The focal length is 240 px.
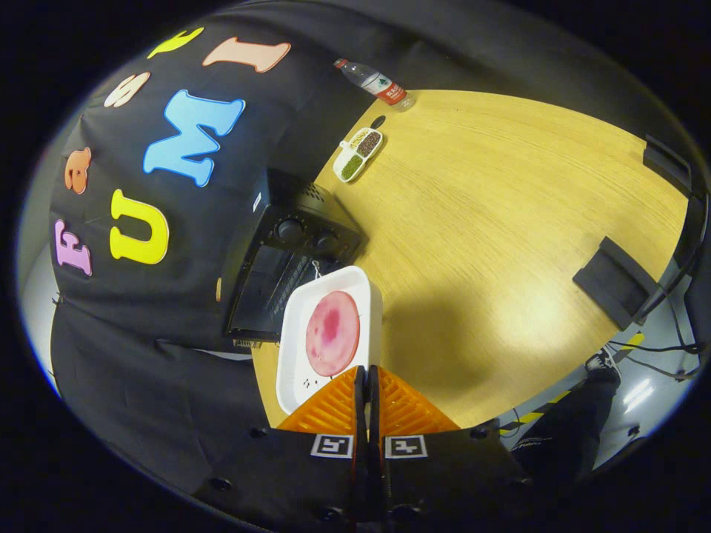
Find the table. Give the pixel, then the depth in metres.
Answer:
(486, 222), 0.239 metres

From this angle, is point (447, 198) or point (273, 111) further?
point (273, 111)

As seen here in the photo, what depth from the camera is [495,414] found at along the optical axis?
157mm

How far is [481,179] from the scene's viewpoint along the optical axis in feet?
0.844

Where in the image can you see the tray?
[297,370]

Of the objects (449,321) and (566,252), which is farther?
(449,321)

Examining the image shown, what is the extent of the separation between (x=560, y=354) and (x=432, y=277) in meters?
0.183

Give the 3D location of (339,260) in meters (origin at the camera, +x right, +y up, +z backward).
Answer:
(-0.027, 0.012, -0.401)

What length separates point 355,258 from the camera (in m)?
0.421

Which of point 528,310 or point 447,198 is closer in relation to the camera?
point 528,310

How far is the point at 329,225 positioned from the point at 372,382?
285mm

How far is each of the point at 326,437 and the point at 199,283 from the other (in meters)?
0.978

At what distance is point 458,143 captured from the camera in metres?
0.302

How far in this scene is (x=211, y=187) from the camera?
25.25 inches

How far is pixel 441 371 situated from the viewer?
227 millimetres

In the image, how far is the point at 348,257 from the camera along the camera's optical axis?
403mm

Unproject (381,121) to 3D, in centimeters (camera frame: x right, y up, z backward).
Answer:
(6.0, 45.7, -53.6)

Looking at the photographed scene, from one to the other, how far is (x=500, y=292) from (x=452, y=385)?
0.125 meters

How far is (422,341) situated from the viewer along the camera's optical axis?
0.860ft
